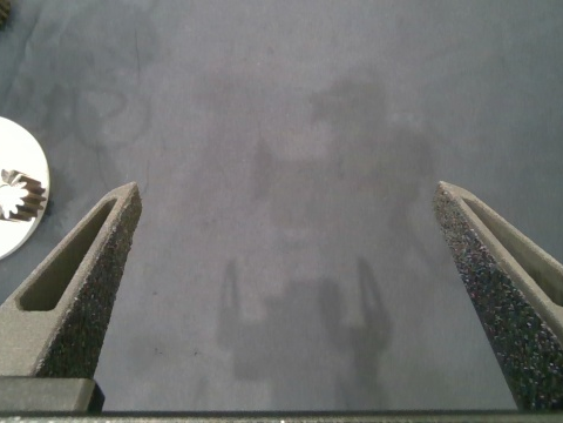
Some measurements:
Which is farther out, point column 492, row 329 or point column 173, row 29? point column 173, row 29
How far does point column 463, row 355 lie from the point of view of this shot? about 29.1 cm
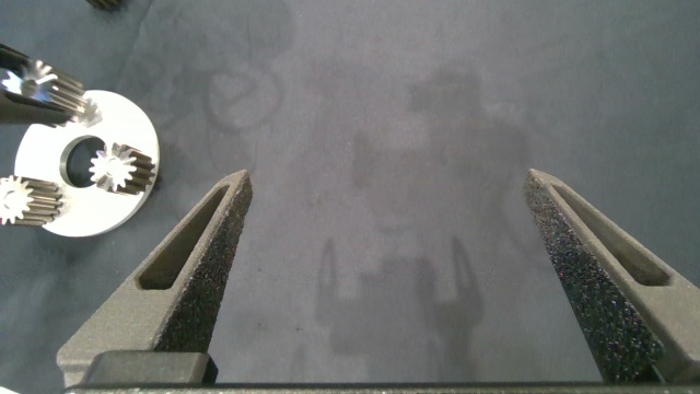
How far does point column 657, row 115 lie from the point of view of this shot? about 28.8 cm
